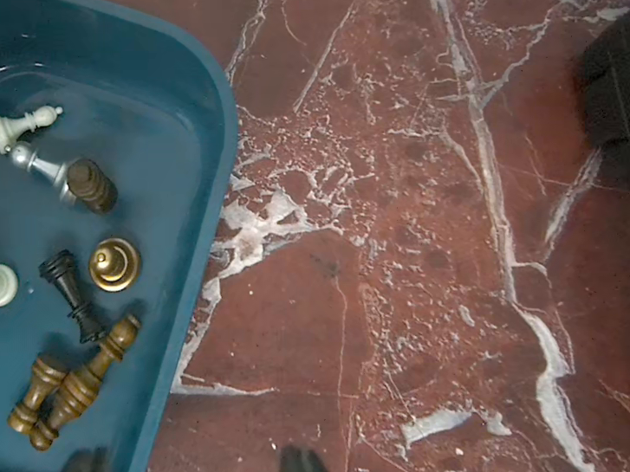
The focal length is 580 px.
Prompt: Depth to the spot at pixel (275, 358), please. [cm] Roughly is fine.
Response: About 30 centimetres from the camera.

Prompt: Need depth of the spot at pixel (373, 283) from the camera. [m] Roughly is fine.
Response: Close to 0.31 metres.

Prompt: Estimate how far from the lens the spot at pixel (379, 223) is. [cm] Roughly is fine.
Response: Approximately 32 centimetres.

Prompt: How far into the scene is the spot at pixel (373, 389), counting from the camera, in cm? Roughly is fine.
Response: 31 centimetres or so.

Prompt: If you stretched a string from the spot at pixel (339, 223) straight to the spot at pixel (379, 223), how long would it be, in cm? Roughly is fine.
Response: Somewhere around 2 centimetres.

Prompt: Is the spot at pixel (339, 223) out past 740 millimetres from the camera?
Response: no

